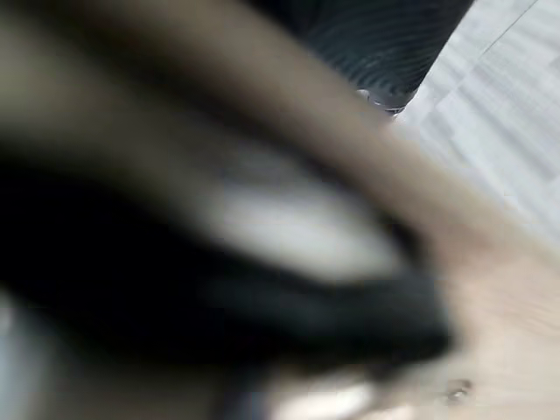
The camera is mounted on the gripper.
Guess how far point (340, 224) is from the lens.
a) 43 mm
b) 81 mm
b
From where this photo was taken, how far away is point (210, 76)?
a) 49 mm
b) 34 mm
c) 101 mm
d) 71 mm
d
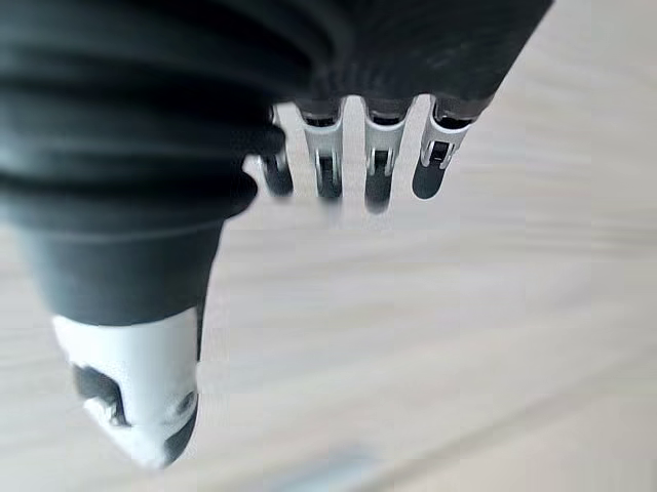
Guess how far point (225, 171) is from the lens.
a) 57 mm
b) 40 mm
a
From where this photo was taken, how far away is point (384, 50)?
a) 60 mm
b) 25 mm
c) 38 mm
d) 16 mm
a
